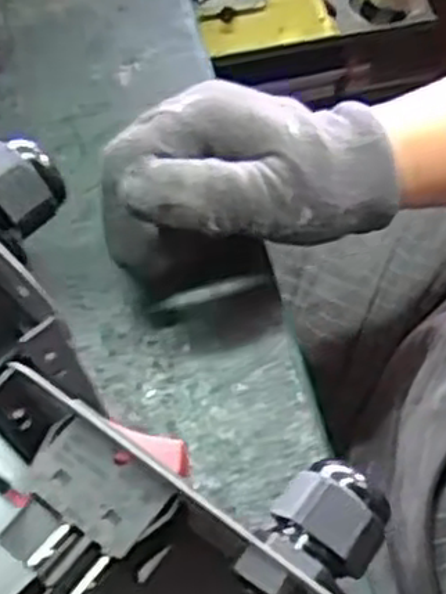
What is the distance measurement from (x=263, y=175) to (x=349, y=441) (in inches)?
8.65

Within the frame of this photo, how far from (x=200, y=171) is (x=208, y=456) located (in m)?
0.113

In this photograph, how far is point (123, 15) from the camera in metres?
0.461

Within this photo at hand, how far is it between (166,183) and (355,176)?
8.1 cm

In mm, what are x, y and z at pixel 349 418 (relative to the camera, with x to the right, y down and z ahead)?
(73, 70, 507)

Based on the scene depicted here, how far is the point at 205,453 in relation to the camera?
1.166 ft

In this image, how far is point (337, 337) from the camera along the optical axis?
20.85 inches

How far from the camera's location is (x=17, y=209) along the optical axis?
22.5cm

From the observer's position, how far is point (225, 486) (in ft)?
1.139

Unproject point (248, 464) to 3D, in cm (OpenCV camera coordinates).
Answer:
(1.1, 6.5, 35.1)

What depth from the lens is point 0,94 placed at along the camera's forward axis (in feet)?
1.453

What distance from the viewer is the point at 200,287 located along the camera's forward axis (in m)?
0.387

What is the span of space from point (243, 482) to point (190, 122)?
14.0 cm

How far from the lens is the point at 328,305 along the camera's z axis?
1.757 feet

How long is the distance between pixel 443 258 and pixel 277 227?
209 mm

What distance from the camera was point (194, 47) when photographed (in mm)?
452

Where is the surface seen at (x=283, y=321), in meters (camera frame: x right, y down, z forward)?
(0.026, 0.011, 0.379)
